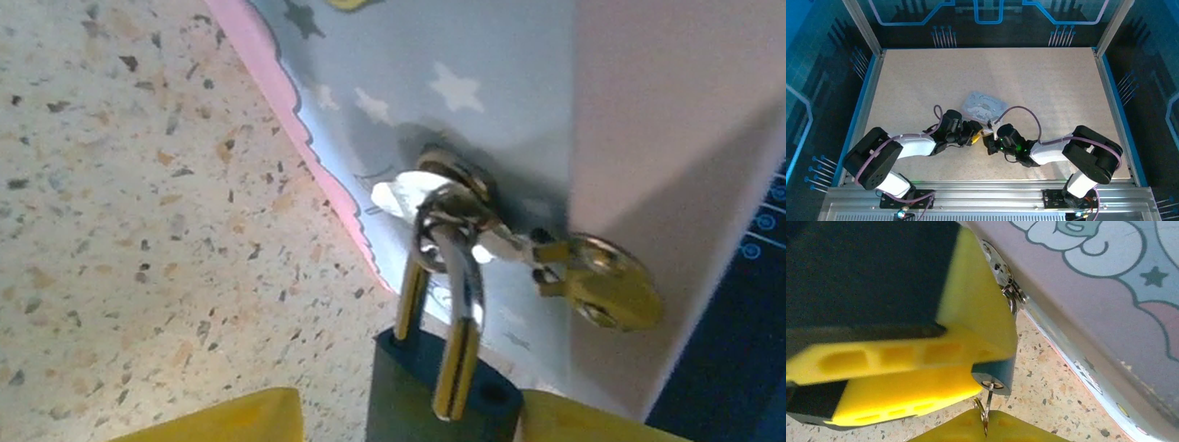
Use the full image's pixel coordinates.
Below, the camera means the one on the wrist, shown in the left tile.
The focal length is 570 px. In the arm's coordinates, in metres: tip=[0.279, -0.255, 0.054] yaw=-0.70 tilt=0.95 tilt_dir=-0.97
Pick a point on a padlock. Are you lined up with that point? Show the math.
Padlock: pixel (443, 426)
Spot straight below the gripper: (403, 418)
Error right in the image: about -0.001 m
Error up in the image: about 0.007 m
Image right, in the arm's axes = (cos(yaw), sin(yaw)) = (cos(-0.70), sin(-0.70)) = (0.765, -0.644)
Image up, in the arm's axes = (-sin(yaw), cos(yaw)) = (0.644, 0.765)
Move = error right * image right + error up * image up = -0.001 * (0.765, -0.644) + 0.007 * (0.644, 0.765) = (0.004, 0.006) m
Goal = tip + move = (0.279, -0.255) + (0.004, 0.006) = (0.283, -0.249) m
Distance to move = sqrt(0.004^2 + 0.006^2) = 0.007 m
Lined up (within 0.02 m)? 0.007 < 0.02, so yes
